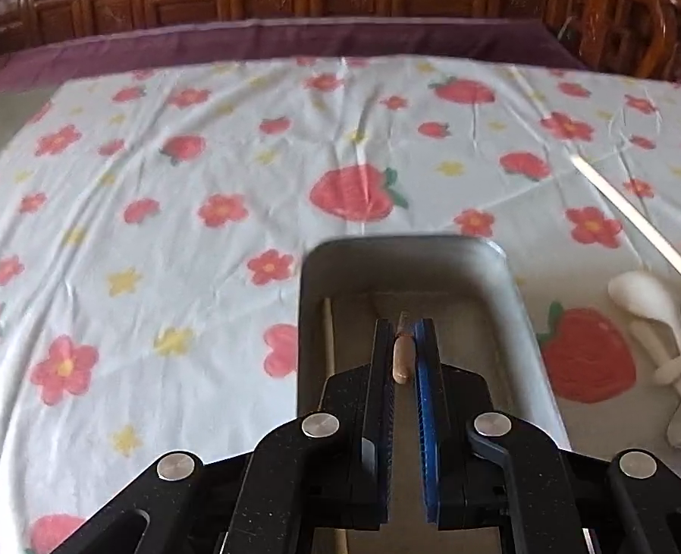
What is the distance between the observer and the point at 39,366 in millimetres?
279

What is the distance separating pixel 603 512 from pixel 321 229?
319 mm

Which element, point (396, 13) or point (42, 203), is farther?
point (396, 13)

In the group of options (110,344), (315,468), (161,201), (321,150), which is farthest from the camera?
(321,150)

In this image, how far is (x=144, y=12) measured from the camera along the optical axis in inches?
43.30

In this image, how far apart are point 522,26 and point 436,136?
849 mm

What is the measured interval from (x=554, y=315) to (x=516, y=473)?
10.37 inches

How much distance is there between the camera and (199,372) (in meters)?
0.282

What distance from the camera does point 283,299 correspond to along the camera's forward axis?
32.1 cm

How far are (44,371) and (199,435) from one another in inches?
5.12

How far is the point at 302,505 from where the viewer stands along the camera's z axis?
0.226ft

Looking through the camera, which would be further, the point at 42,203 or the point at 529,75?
the point at 529,75

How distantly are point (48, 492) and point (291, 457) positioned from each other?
0.244m

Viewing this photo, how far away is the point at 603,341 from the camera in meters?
0.283

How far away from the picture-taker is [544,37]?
98.1cm

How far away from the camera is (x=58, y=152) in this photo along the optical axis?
1.529 ft

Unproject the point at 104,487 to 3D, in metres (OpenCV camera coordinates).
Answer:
(-0.139, 0.124, 0.226)

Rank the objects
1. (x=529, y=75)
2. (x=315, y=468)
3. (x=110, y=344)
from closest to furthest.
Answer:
(x=315, y=468)
(x=110, y=344)
(x=529, y=75)

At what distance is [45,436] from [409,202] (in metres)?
0.335

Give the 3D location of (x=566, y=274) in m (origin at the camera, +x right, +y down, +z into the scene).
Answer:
(0.171, 0.001, 0.327)

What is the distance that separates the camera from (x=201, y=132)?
47.6 cm

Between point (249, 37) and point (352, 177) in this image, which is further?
point (249, 37)

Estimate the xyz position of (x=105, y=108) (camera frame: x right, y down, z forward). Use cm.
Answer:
(-32.0, -20.9, 53.5)
